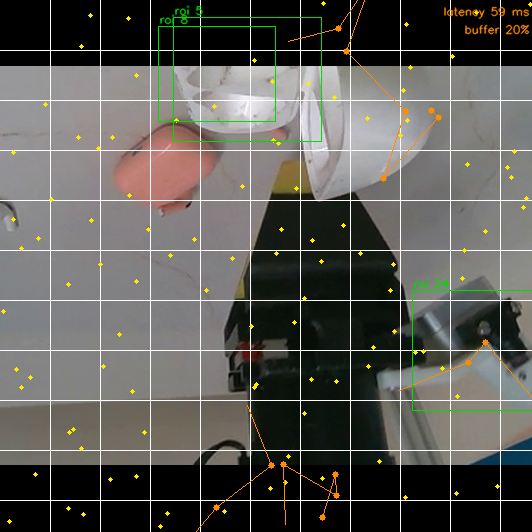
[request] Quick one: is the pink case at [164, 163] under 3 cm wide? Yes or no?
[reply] No
